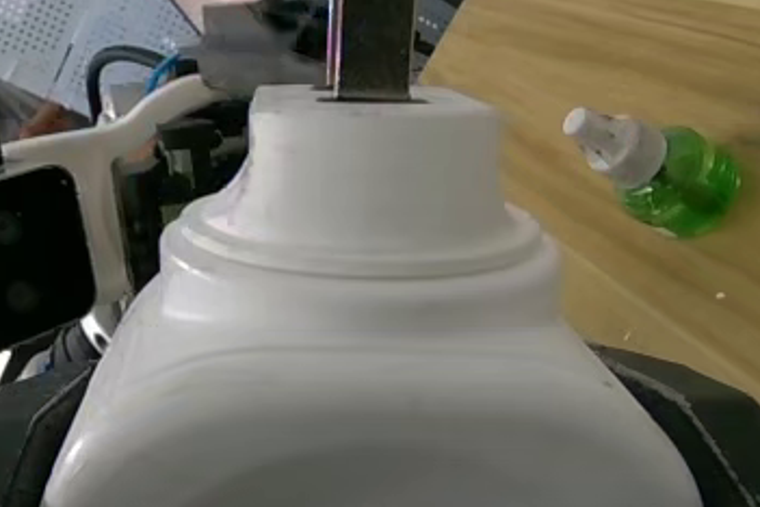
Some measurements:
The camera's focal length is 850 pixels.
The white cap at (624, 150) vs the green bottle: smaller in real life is the white cap.
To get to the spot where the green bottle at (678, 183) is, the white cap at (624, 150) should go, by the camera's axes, 2.6 cm right, 1.3 cm down and 0.6 cm forward.
